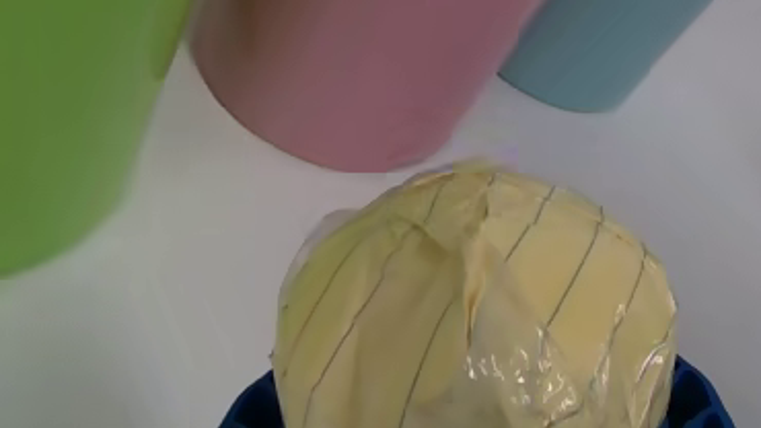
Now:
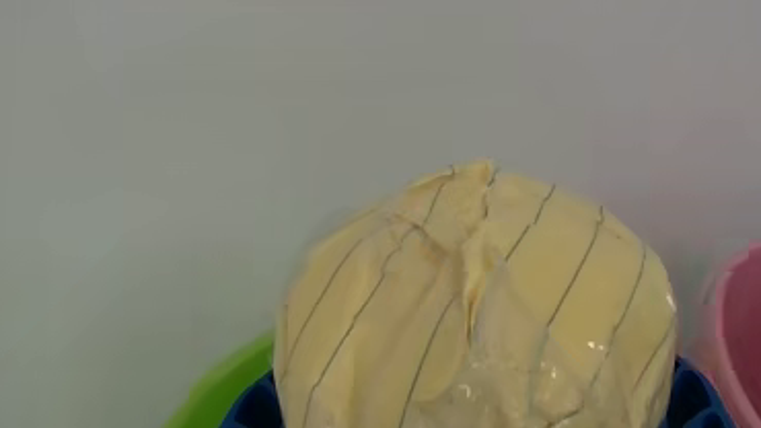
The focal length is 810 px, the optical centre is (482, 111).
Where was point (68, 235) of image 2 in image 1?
out of view
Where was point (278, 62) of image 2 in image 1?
out of view
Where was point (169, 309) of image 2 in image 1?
out of view
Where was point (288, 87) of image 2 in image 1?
out of view
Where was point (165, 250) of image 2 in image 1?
out of view
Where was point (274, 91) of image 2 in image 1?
out of view
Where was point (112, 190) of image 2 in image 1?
out of view
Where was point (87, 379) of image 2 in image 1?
out of view
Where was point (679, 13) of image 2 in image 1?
out of view
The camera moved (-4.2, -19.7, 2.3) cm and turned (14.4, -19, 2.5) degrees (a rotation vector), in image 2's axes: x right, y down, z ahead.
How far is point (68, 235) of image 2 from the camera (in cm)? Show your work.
Same point in image 1: out of view, so can't triangulate
Depth ~ 30.4 cm
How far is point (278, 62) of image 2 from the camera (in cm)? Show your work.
Same point in image 1: out of view, so can't triangulate
Depth ~ 30.4 cm
